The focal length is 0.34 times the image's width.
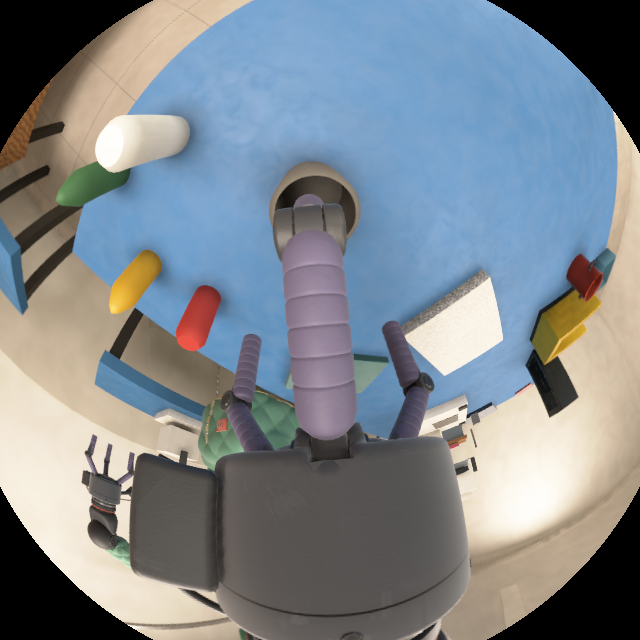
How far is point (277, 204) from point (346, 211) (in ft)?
0.26

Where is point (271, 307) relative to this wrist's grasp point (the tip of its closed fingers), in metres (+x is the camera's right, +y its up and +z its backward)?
(-0.090, 0.012, -0.268)

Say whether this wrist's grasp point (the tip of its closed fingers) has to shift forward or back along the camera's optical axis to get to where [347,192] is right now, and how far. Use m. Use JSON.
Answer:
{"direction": "forward", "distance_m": 0.084}

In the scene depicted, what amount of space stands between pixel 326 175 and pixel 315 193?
0.12 meters

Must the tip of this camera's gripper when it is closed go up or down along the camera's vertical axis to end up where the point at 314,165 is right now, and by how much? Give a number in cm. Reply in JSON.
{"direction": "up", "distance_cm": 13.9}

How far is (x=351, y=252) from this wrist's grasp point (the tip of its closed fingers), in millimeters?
222

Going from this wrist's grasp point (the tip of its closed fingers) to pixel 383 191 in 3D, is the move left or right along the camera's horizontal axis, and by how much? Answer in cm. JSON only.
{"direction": "right", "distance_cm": 8.9}

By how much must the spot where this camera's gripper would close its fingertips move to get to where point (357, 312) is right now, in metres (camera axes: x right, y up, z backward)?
(0.075, 0.003, -0.291)

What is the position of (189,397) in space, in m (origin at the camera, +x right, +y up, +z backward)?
(-1.014, -0.602, -1.406)

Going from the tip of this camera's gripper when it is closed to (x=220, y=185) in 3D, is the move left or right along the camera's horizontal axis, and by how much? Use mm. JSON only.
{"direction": "left", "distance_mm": 133}

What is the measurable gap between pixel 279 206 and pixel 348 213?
80 millimetres

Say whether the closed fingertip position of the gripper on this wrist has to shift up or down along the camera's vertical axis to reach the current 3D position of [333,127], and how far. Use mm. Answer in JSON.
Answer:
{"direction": "up", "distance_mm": 223}

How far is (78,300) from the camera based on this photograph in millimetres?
815

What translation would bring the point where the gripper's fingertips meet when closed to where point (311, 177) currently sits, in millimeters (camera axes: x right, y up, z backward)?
(-10, 172, -107)

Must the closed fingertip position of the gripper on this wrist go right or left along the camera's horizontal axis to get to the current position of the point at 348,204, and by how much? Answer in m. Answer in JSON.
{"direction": "right", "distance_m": 0.033}

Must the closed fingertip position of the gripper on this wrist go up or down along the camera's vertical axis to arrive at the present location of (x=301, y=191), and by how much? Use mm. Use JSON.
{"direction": "up", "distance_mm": 158}

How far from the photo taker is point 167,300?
365mm

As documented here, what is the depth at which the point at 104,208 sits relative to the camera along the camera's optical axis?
203mm

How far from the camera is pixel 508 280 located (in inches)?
14.73

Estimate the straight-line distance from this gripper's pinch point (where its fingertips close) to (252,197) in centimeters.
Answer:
21.6
